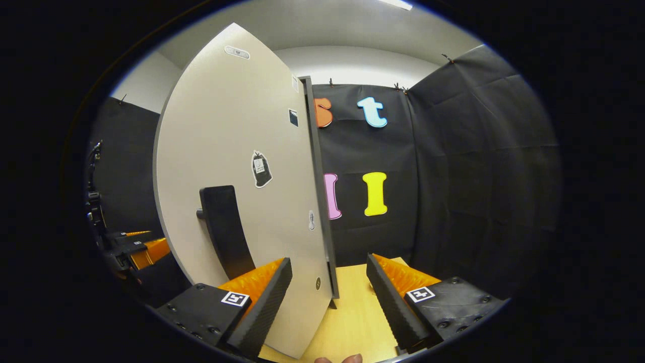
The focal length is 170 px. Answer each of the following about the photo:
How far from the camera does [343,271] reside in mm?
685

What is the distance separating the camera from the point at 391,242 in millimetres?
881

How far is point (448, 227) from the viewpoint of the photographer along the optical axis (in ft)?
1.964

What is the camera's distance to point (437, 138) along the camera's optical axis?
2.144 feet

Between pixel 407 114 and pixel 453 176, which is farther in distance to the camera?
pixel 407 114

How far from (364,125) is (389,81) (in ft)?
1.708

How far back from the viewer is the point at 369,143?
0.851 metres

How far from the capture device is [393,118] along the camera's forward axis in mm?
845

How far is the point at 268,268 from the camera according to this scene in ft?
0.367

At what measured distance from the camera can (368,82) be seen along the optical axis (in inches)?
34.12

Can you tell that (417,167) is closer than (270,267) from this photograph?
No

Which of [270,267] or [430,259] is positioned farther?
[430,259]

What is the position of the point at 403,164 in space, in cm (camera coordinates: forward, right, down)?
(85.3, 46.6, -14.2)

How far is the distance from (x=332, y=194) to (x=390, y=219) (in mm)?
385

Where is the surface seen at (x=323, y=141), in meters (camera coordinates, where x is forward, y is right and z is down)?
(0.840, -0.003, -0.270)

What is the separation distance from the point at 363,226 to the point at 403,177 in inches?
15.65

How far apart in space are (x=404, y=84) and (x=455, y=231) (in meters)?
1.141

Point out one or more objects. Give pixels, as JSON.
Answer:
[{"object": "cabinet door", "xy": [242, 166]}]
